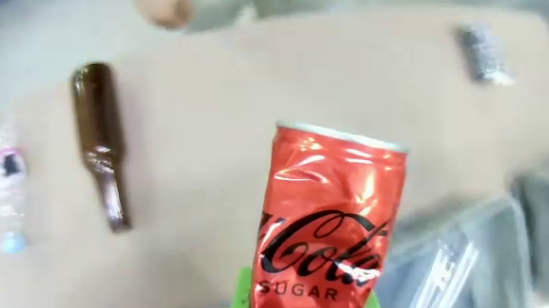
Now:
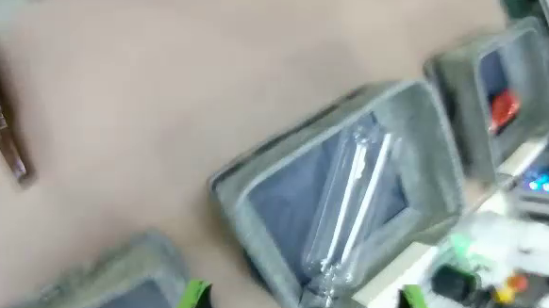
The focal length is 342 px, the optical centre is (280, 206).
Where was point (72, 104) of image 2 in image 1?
[181, 165]
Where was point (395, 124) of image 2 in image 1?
[477, 235]
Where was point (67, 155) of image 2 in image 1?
[168, 214]
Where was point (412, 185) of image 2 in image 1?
[483, 292]
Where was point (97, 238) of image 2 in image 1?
[182, 299]
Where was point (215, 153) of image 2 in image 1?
hidden
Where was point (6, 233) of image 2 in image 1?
[88, 270]
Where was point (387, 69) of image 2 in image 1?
[474, 178]
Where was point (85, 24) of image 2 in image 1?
[204, 90]
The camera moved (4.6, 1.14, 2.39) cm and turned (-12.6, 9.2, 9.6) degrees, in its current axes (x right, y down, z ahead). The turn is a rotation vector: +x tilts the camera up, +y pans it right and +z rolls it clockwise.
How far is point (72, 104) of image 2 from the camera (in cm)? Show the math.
In image 1: (181, 165)
Lens distortion: too large to triangulate
Depth ≈ 32.2 cm
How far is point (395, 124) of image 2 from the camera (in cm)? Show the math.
In image 1: (477, 235)
Lens distortion: too large to triangulate
Depth ≈ 45.4 cm
